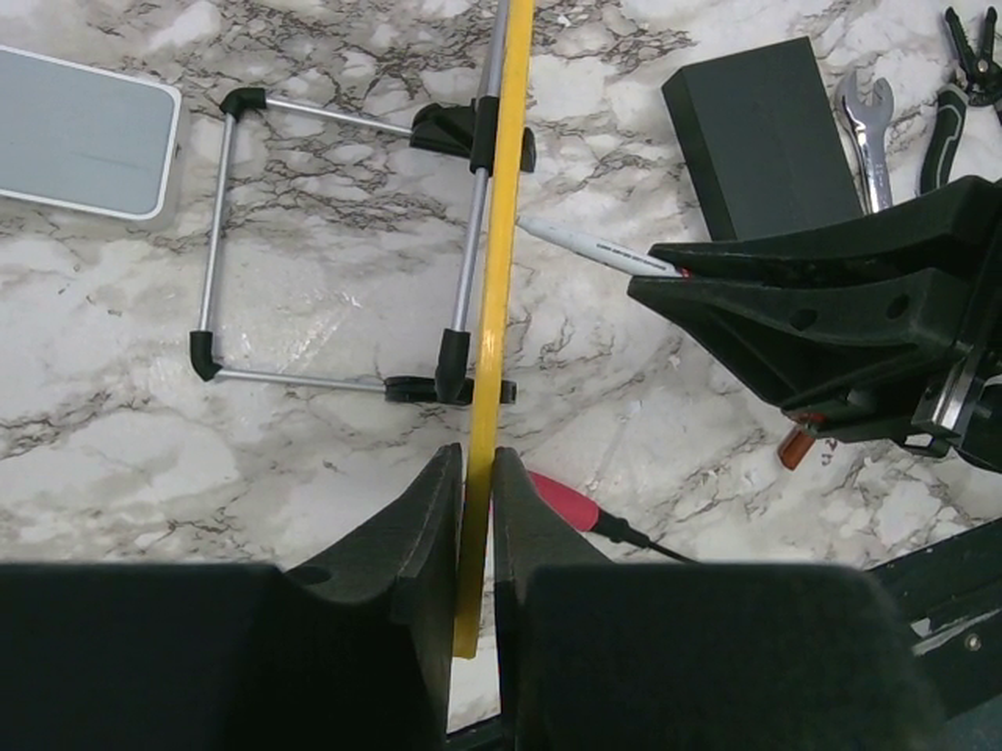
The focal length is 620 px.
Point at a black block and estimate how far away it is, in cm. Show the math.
Location: (760, 133)
Edges: (687, 168), (834, 121)
Span in the image = √((834 − 687)² + (168 − 121)²) = 154 px
True span ≈ 10.2 cm
Distance from the camera = focal length × true span / span in the image = 620 × 10.2 / 154 = 41.1 cm
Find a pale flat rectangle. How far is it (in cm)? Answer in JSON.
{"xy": [86, 133], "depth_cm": 29.3}
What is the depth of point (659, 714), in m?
0.029
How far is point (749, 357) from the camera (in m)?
0.254
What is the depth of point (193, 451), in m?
0.320
